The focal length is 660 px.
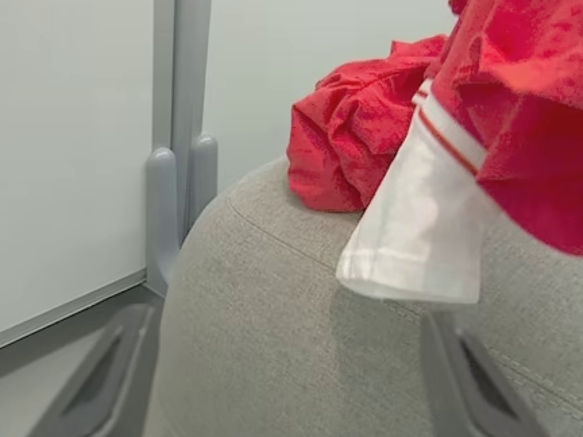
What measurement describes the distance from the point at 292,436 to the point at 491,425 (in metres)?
0.381

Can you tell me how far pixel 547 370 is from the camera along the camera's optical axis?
0.363m

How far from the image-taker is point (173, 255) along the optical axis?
33.25 inches

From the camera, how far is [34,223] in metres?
0.683

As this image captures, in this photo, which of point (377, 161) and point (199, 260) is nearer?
point (377, 161)

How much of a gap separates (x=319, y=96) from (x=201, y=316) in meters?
0.180

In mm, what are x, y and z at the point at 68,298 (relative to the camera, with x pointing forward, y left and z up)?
(760, 262, -94)

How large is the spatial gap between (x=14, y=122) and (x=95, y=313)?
31.5cm

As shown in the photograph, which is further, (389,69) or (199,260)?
(199,260)

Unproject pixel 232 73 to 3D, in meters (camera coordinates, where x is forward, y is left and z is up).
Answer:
(0.837, 0.072, 0.179)

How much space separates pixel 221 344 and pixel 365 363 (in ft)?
0.394

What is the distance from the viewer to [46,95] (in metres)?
0.641

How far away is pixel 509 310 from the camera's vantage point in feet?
1.279

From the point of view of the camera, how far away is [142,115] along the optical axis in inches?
29.49

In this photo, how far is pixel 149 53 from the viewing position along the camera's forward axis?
723 mm

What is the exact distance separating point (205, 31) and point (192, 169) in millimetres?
164

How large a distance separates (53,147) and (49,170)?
0.025 m

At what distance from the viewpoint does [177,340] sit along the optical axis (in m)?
0.514

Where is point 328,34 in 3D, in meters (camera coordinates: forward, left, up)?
(0.958, -0.053, 0.258)

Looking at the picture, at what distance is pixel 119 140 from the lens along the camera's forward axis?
733 millimetres
